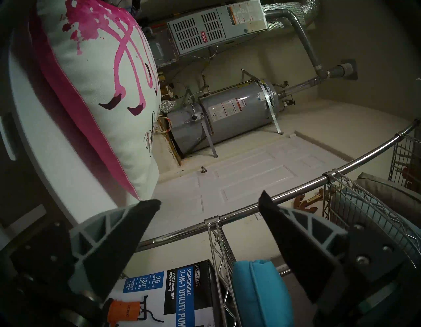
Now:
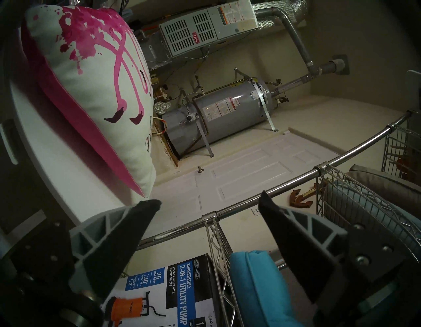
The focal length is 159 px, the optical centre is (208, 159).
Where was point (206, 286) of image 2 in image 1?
[206, 294]
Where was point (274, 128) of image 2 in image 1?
[279, 131]
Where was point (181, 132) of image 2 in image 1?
[186, 131]
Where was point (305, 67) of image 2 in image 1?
[313, 70]
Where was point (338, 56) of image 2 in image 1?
[346, 60]
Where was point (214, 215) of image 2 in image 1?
[217, 220]
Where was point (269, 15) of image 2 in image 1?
[278, 17]
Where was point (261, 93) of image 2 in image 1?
[268, 95]
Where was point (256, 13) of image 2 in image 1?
[265, 14]
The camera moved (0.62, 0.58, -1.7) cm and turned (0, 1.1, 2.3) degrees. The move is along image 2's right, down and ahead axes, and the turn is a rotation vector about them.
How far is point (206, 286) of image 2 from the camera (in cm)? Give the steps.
Match in image 1: (206, 294)
Lens distortion: too large to triangulate
Estimated depth ≈ 30.9 cm
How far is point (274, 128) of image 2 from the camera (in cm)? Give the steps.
Match in image 1: (279, 131)
Lens distortion: small
Without the rotation = (279, 131) rotated by (0, -1.1, -2.3) degrees = (274, 128)
Disparity in x = 274 - 274 = 0 px, too small to triangulate
Estimated depth ≈ 196.4 cm
